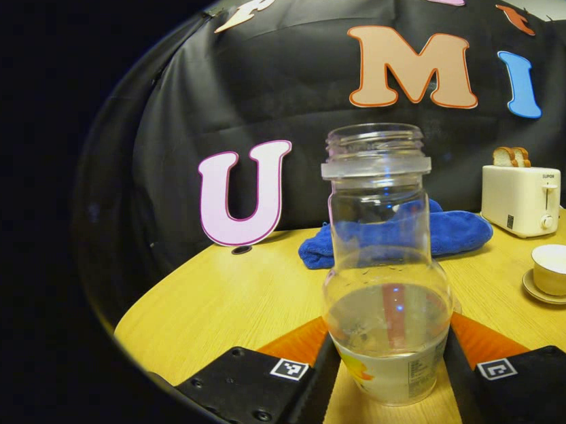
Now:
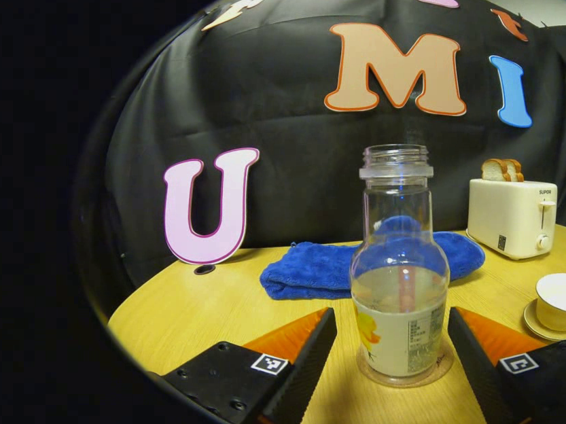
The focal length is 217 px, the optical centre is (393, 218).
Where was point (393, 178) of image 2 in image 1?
moved
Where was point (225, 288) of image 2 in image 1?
[260, 266]
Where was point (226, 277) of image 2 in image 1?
[261, 256]
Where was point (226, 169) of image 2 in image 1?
[261, 160]
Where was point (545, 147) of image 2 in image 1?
[555, 136]
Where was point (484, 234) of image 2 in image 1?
[494, 215]
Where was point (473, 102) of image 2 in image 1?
[484, 96]
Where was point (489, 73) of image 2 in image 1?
[498, 68]
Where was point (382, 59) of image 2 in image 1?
[398, 59]
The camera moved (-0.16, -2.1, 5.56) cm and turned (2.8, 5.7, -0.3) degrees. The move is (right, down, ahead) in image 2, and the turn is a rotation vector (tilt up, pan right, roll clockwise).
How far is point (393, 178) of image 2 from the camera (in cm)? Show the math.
Same point in image 1: it moved, so can't triangulate
Depth ≈ 9.6 cm
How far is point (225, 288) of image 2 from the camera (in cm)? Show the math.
Same point in image 1: (260, 266)
Lens distortion: too large to triangulate
Depth ≈ 25.5 cm
